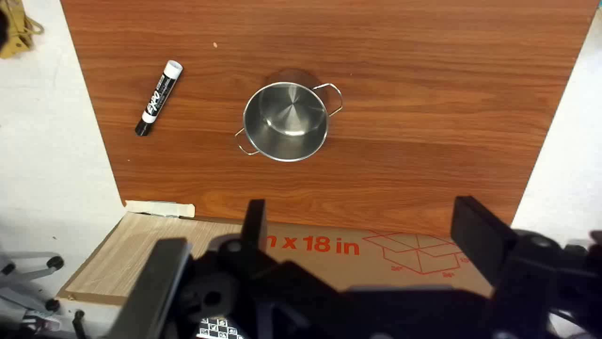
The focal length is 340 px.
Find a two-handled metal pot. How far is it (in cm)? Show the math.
Position in the image: (287, 123)
Endpoints: (287, 161), (289, 82)
Size in pixels = sqrt((289 - 287)^2 + (161 - 82)^2) = 79 px
Actual size: about 9.5 cm
Distance = focal length * actual size / size in pixels = 340 * 9.5 / 79 = 40.9 cm
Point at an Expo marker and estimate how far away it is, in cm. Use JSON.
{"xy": [159, 99], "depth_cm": 44.5}
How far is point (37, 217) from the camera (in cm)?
172.5
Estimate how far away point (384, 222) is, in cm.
51.5
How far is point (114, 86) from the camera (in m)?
0.462
